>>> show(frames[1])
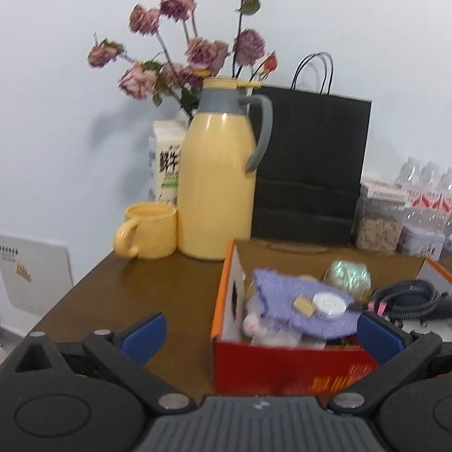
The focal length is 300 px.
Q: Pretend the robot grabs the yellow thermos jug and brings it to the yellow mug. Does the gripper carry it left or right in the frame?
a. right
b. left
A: b
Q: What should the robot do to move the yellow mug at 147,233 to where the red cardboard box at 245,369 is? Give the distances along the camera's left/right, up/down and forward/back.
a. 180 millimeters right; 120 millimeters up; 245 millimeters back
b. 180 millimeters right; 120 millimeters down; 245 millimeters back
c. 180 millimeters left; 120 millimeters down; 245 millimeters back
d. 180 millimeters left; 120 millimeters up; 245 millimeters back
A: b
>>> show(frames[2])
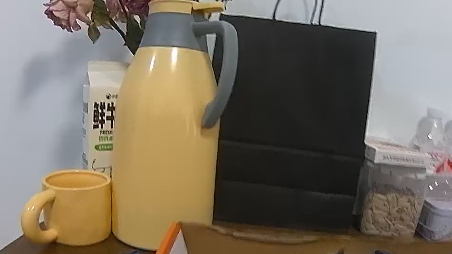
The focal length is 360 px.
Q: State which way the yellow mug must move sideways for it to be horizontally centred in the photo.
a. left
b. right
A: b
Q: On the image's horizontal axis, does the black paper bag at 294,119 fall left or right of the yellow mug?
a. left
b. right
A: b
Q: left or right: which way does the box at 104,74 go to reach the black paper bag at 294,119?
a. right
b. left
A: a
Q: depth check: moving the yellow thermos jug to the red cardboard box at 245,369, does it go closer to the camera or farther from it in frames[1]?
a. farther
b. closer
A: b
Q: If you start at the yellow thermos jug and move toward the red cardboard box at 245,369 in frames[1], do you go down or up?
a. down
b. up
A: a
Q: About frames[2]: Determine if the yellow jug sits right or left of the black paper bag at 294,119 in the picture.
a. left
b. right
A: a
